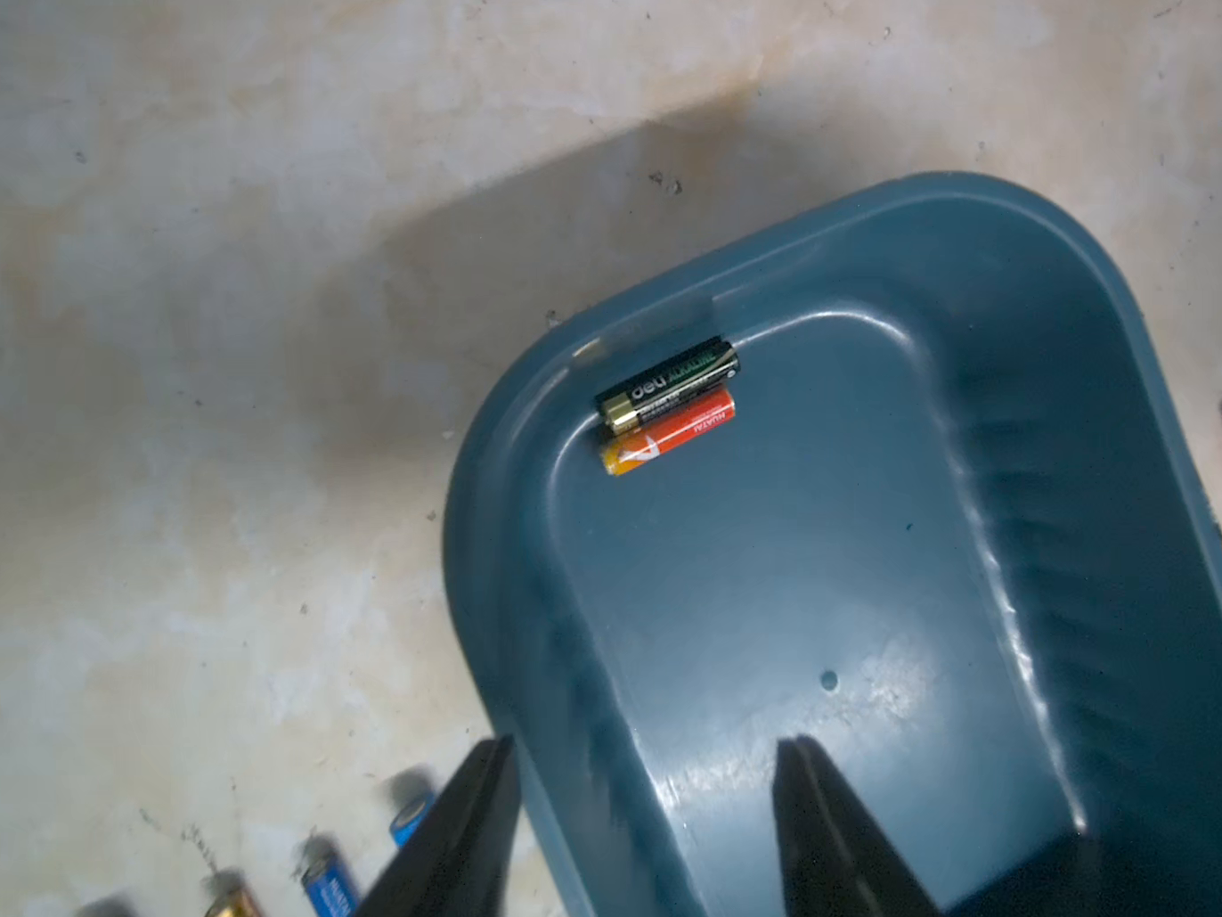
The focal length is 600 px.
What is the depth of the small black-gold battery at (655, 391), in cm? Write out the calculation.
Actual size ~ 4.4 cm
Edges: (602, 418), (735, 352)
Size in the image = sqrt((735 - 602)**2 + (418 - 352)**2) = 148 px
Distance = focal length * actual size / size in the image = 600 * 4.4 / 148 = 17.8 cm
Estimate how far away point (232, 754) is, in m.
0.176
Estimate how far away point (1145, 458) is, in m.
0.141
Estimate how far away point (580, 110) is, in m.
0.186
